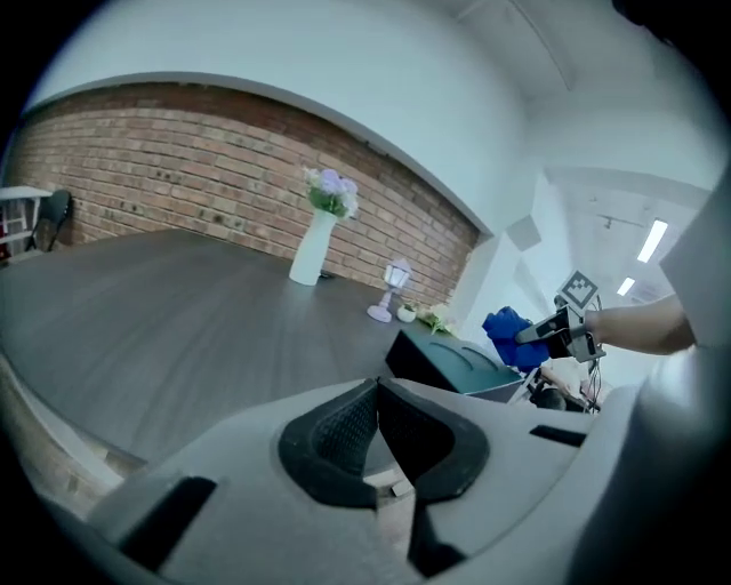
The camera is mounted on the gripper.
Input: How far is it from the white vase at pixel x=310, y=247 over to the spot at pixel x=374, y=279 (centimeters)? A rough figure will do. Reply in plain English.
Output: From the white vase at pixel x=310, y=247 to the spot at pixel x=374, y=279 it is 50cm.
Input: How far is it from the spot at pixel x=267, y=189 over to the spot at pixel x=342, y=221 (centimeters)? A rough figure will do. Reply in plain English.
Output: From the spot at pixel x=267, y=189 to the spot at pixel x=342, y=221 it is 36cm.
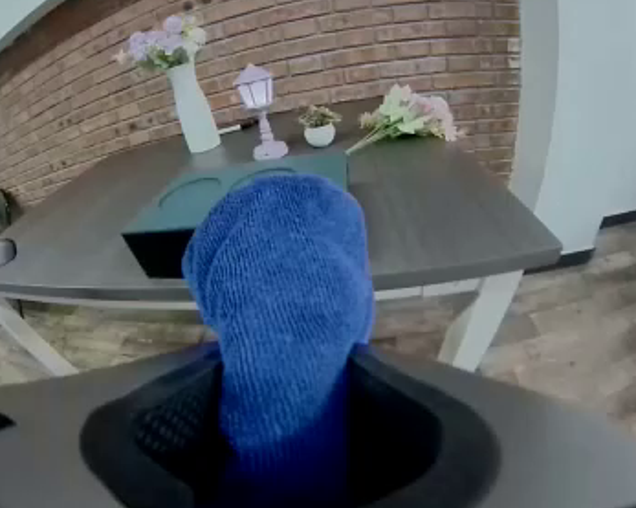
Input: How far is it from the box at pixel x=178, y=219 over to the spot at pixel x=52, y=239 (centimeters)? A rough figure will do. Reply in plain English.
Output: From the box at pixel x=178, y=219 to the spot at pixel x=52, y=239 it is 43cm.
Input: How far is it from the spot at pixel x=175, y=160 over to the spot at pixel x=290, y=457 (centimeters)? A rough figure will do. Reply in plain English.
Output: From the spot at pixel x=175, y=160 to the spot at pixel x=290, y=457 it is 75cm.
